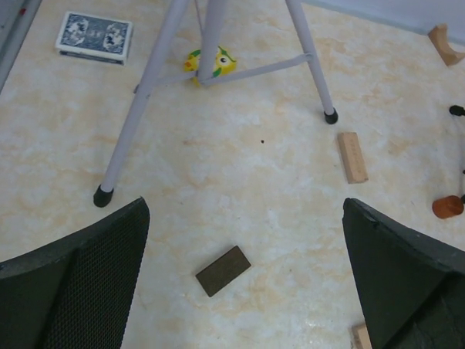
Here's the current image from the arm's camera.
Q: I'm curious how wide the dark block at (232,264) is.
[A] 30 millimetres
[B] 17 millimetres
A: [A] 30 millimetres
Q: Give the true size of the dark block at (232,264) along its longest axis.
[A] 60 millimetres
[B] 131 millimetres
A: [A] 60 millimetres
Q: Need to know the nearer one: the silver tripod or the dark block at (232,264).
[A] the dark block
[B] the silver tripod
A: [B] the silver tripod
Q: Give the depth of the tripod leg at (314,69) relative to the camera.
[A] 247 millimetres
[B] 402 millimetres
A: [B] 402 millimetres
